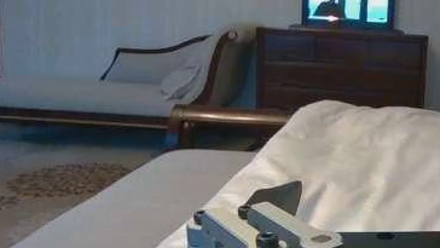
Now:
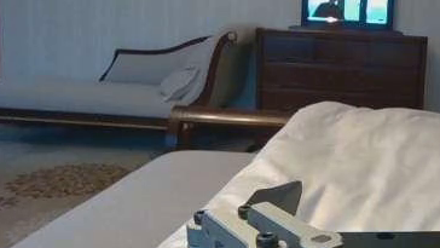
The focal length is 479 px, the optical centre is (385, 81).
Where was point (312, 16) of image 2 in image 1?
[313, 15]
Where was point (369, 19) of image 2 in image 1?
[369, 18]
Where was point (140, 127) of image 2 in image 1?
[141, 126]
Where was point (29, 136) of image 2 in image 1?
[30, 135]
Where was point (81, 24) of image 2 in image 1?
[82, 24]
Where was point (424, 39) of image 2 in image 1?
[425, 38]
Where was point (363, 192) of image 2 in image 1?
[363, 192]
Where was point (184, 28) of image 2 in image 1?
[184, 27]
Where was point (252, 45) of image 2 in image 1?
[252, 44]
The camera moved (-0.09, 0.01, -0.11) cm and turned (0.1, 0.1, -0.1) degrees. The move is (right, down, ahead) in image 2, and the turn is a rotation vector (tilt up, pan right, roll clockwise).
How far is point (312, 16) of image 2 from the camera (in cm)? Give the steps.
Match in image 1: (313, 15)
Lens distortion: small
Without the rotation = (313, 15) rotated by (-0.1, -0.1, 0.1) degrees = (312, 16)
Parallax in x = 312 - 312 = 0 px, too small to triangulate
Depth ≈ 364.0 cm
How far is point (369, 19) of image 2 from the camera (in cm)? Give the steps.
Match in image 1: (369, 18)
Lens distortion: small
Without the rotation = (369, 18) rotated by (-0.1, -0.1, 0.1) degrees = (368, 19)
Parallax in x = 368 - 369 = -1 px, too small to triangulate
Depth ≈ 366.7 cm
